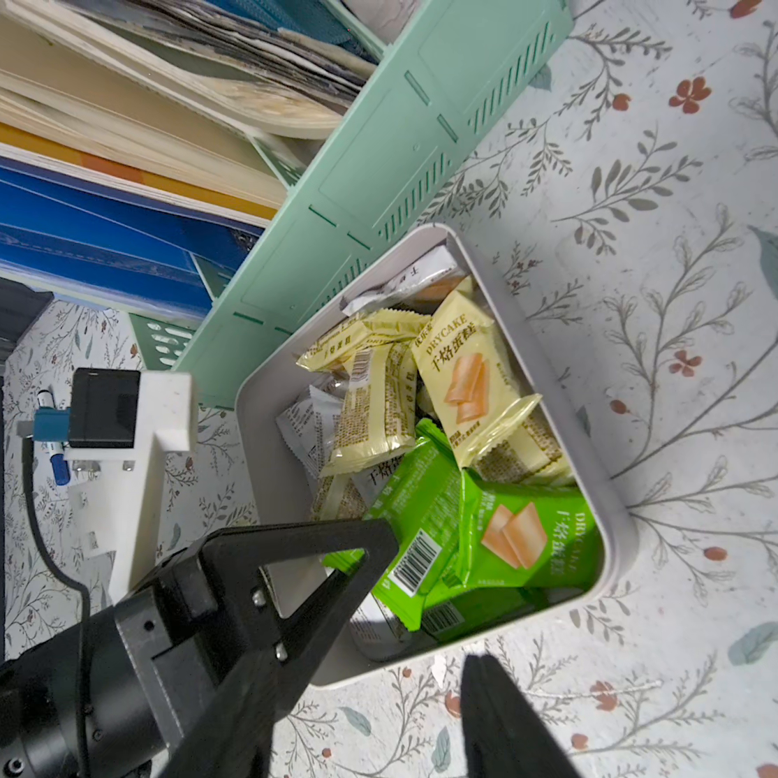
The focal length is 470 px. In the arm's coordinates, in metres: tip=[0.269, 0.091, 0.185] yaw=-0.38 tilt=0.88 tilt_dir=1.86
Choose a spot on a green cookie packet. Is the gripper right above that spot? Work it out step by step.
Green cookie packet: at (529, 539)
Going straight down, the gripper lands at: (577, 581)
Error right in the image ≈ -0.014 m
Error up in the image ≈ 0.019 m
Image right, in the arm's axes = (cos(yaw), sin(yaw)) = (cos(-0.38), sin(-0.38)) = (0.929, -0.371)
Image up, in the arm's axes = (-sin(yaw), cos(yaw)) = (0.371, 0.929)
Move = error right · image right + error up · image up = -0.014 · (0.929, -0.371) + 0.019 · (0.371, 0.929) = (-0.006, 0.023) m
Target = tip + move = (0.269, 0.091) + (-0.006, 0.023) = (0.263, 0.114) m
Distance to move = √((-0.006)² + 0.023²) = 0.024 m
Lined up (within 0.02 m)? 0.024 ≥ 0.02, so no
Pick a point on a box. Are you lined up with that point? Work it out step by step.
Box: at (278, 379)
Going straight down, the gripper lands at: (577, 581)
Error right in the image ≈ -0.183 m
Error up in the image ≈ 0.112 m
Image right, in the arm's axes = (cos(yaw), sin(yaw)) = (cos(-0.38), sin(-0.38)) = (0.929, -0.371)
Image up, in the arm's axes = (-sin(yaw), cos(yaw)) = (0.371, 0.929)
Move = error right · image right + error up · image up = -0.183 · (0.929, -0.371) + 0.112 · (0.371, 0.929) = (-0.128, 0.172) m
Target = tip + move = (0.269, 0.091) + (-0.128, 0.172) = (0.141, 0.263) m
Distance to move = √((-0.128)² + 0.172²) = 0.214 m
Lined up (within 0.02 m)? 0.214 ≥ 0.02, so no
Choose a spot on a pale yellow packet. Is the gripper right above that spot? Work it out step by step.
Pale yellow packet: at (380, 327)
Going straight down, the gripper lands at: (577, 581)
Error right in the image ≈ -0.084 m
Error up in the image ≈ 0.122 m
Image right, in the arm's axes = (cos(yaw), sin(yaw)) = (cos(-0.38), sin(-0.38)) = (0.929, -0.371)
Image up, in the arm's axes = (-sin(yaw), cos(yaw)) = (0.371, 0.929)
Move = error right · image right + error up · image up = -0.084 · (0.929, -0.371) + 0.122 · (0.371, 0.929) = (-0.033, 0.145) m
Target = tip + move = (0.269, 0.091) + (-0.033, 0.145) = (0.236, 0.236) m
Distance to move = √((-0.033)² + 0.145²) = 0.149 m
Lined up (within 0.02 m)? 0.149 ≥ 0.02, so no
